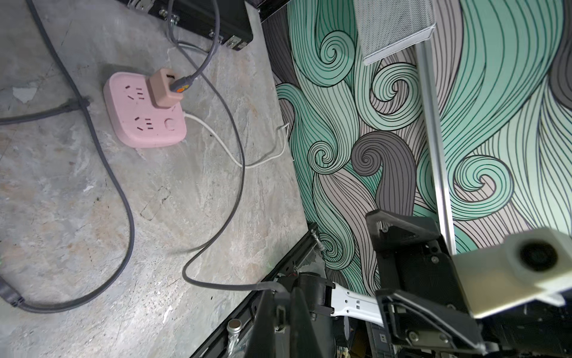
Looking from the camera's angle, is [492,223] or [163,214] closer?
[163,214]

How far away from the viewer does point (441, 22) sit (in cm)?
48.3

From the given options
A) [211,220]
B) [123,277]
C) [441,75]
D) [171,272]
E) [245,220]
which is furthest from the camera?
[441,75]

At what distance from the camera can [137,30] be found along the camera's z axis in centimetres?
33.4

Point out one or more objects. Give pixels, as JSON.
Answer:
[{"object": "grey cable", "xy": [222, 285]}]

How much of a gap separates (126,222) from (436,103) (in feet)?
2.27

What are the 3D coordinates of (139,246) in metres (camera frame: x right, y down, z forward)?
(-0.210, 0.088, 0.295)

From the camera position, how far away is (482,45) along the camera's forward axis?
45.8 centimetres

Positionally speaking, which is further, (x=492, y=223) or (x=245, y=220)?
(x=492, y=223)

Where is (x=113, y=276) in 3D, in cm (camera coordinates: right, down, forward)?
(-22.2, 11.6, 26.4)

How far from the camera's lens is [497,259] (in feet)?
0.51

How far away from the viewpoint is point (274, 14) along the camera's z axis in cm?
67.7

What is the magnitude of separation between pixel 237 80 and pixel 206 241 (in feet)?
1.25

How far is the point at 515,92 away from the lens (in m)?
0.45

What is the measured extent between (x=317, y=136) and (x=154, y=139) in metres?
0.52

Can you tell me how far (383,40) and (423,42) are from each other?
10.0 centimetres

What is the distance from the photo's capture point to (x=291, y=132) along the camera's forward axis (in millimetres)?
744

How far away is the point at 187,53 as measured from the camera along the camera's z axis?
40.7cm
